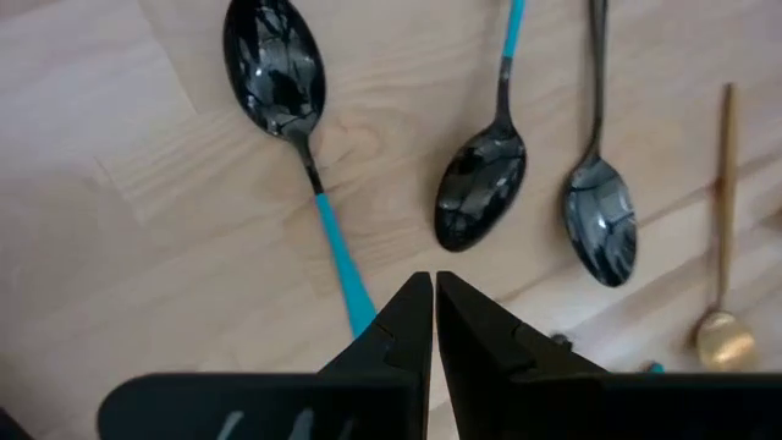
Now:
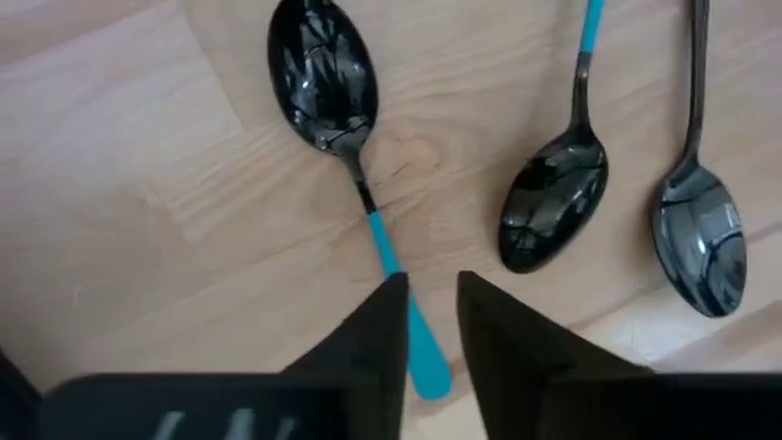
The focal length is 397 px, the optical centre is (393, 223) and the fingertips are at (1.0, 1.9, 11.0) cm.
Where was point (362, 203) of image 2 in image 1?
[312, 186]
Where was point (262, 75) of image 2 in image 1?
[216, 61]
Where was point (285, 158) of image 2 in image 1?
[238, 140]
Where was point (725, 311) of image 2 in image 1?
[621, 281]
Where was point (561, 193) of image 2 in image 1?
[488, 180]
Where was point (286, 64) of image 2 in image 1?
[241, 52]
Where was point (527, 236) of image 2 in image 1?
[459, 219]
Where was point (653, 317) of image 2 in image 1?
[566, 289]
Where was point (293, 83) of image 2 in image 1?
[247, 71]
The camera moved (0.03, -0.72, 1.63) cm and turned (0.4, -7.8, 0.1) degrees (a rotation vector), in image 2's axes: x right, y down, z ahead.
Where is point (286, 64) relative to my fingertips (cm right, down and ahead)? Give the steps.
Same point in image 1: (241, 52)
Lens distortion: small
With the camera's turn undone = (241, 52) rotated by (-0.4, 7.8, -0.1) degrees = (300, 62)
Disparity in x = 300 − 286 = 14 px
Pixels from centre = 300 − 393 = -93 px
Depth = (focal length × move right − pixels from centre × move ahead) / disparity = (397 × 0.03 − (-93) × 1.63) / 14 = (11.91 − (-151.59)) / 14 = 163.5 / 14 = 11.7 cm
Right of the camera = (x − centre x) × depth / focal length = (286 − 393) × 11.7 / 397 = -3.2 cm
Down from the camera = (y − centre y) × depth / focal length = (64 − 223) × 11.7 / 397 = -4.7 cm
Offset = (right, down, depth) − fingertips = (-3.2, -4.7, 11.7) − (1.0, 1.9, 11.0) = (-4.2, -6.6, 0.7) cm
Between the fingers? no
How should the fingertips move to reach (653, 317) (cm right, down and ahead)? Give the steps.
Same point in image 1: (566, 289)
Lens distortion: small, but the shift is too small to rely on once the turn is undone
Depth by eye ≈ 19.9 cm
Right of the camera ≈ 13.2 cm
Down from the camera ≈ 4.7 cm
Offset = (right, down, depth) − fingertips = (13.2, 4.7, 19.9) − (1.0, 1.9, 11.0) = (12.2, 2.8, 8.9) cm
Between the fingers? no
